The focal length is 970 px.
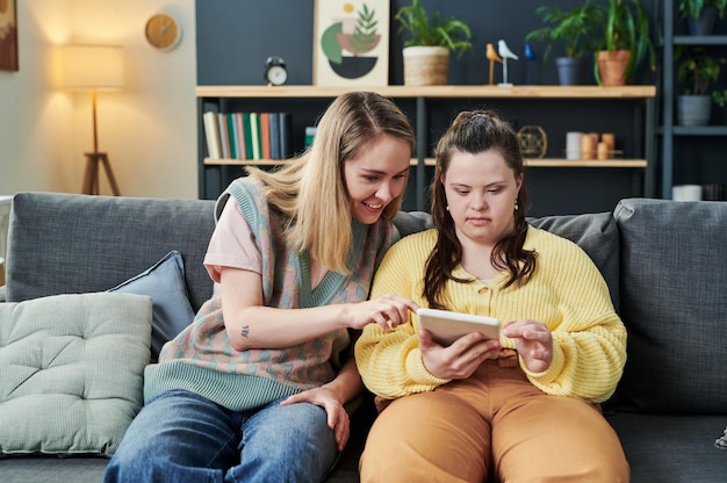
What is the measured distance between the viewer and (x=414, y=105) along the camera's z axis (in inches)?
200

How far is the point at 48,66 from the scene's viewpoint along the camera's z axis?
5.38 m

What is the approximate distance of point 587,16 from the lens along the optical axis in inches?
185

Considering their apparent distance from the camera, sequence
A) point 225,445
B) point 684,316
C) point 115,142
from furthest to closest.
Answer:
point 115,142 > point 684,316 > point 225,445

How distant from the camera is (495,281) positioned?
1944 mm

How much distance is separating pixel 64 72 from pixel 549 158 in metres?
2.66

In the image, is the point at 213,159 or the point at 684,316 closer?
the point at 684,316

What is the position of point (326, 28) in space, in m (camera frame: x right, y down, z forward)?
(-0.19, -1.11, 5.04)

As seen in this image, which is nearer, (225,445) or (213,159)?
(225,445)

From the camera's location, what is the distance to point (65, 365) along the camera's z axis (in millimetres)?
1943

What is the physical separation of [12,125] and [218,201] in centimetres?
338

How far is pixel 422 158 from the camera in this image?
469 centimetres

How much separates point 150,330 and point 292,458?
0.59 m

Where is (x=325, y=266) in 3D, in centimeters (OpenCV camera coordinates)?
(-8, 5, 197)

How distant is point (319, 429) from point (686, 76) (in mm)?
3663

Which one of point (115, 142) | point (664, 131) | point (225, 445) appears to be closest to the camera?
point (225, 445)

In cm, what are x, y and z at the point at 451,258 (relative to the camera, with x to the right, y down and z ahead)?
(18, 3, 200)

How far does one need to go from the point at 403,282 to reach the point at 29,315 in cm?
78

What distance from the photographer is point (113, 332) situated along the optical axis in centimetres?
201

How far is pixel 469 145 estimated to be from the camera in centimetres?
197

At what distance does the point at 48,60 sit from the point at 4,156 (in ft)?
2.39

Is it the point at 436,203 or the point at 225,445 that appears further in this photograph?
the point at 436,203

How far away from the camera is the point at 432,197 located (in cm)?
210
